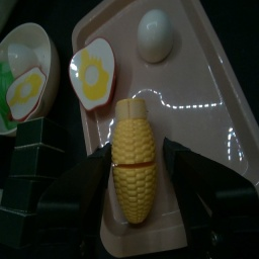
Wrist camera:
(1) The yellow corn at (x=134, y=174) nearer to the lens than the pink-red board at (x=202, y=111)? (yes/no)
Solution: yes
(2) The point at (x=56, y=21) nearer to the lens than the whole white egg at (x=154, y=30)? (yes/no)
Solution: no
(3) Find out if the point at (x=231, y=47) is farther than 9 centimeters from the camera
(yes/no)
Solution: yes
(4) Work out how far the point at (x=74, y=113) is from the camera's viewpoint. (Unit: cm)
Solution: about 20.7 centimeters
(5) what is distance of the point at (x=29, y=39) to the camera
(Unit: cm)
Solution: about 22.0 centimeters
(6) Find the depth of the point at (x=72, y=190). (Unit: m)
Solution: about 0.078 meters
